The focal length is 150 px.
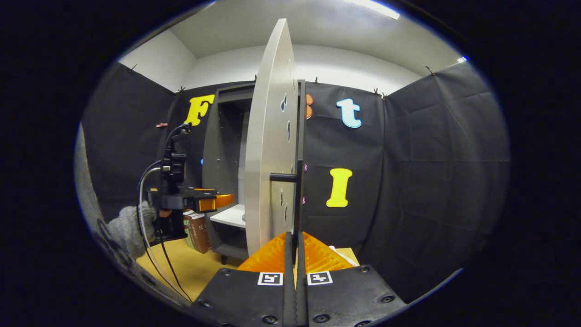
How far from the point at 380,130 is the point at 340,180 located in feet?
1.74

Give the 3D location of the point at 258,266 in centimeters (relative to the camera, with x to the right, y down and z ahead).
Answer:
(-2.2, 7.7, 7.4)

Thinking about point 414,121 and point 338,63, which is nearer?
point 414,121

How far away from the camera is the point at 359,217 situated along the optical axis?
3.030 ft

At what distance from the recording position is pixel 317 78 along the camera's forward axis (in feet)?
3.28

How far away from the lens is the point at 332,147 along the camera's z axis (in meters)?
0.93

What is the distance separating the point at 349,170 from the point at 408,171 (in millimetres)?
401

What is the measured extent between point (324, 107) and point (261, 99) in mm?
923

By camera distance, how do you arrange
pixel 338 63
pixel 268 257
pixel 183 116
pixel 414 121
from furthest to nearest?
1. pixel 338 63
2. pixel 183 116
3. pixel 414 121
4. pixel 268 257

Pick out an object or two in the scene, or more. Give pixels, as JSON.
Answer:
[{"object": "cabinet door", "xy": [270, 149]}]

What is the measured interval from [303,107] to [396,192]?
0.84 meters

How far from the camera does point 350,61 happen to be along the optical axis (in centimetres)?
102.0

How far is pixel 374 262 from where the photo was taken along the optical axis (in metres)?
0.77

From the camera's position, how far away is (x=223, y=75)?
1095 mm

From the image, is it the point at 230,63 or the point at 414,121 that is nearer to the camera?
the point at 414,121

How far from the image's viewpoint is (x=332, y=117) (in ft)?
3.04

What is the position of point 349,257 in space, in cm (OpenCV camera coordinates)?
(33.0, 59.7, 62.1)

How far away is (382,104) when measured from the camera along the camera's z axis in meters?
0.93
